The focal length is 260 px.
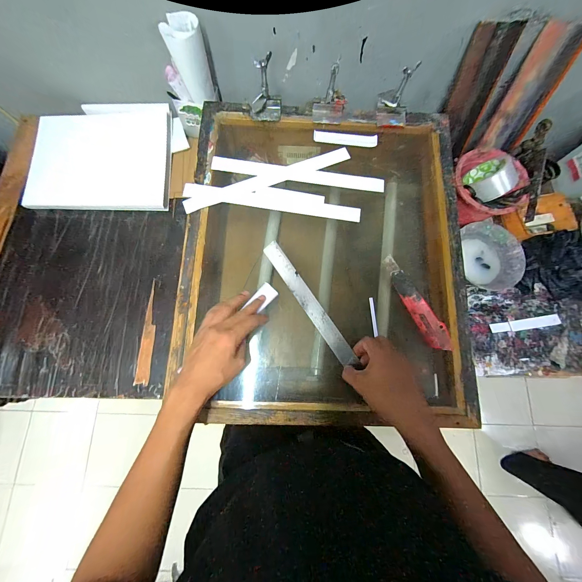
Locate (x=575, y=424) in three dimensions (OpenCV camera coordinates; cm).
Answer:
(138.3, 65.1, 126.9)

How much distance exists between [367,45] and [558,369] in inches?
31.13

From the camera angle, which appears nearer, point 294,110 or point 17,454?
point 294,110

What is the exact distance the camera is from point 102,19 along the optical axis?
74.5 cm

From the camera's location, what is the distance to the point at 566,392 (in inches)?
51.31

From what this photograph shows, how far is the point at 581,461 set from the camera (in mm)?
1194

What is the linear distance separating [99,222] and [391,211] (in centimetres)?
68.5

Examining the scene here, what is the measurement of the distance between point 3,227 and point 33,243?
8.4 cm

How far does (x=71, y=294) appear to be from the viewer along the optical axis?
59.0 centimetres

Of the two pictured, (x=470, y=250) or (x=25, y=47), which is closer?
(x=470, y=250)

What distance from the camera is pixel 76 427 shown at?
1.237 meters

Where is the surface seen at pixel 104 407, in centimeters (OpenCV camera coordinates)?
(-90.8, 57.0, 127.3)

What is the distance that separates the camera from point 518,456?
4.012 ft

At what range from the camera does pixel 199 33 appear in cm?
48.0

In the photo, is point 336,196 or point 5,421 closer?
point 336,196

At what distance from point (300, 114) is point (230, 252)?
32.0 cm

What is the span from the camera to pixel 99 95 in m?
0.850

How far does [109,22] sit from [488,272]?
1.235 meters

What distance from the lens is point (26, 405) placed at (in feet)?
3.995

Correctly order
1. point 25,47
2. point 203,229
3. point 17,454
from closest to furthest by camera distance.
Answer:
point 203,229 < point 25,47 < point 17,454

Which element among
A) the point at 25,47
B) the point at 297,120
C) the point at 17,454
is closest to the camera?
the point at 297,120

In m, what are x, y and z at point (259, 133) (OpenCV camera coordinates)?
(-0.070, -0.357, 0.589)

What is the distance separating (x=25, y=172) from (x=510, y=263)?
3.803ft
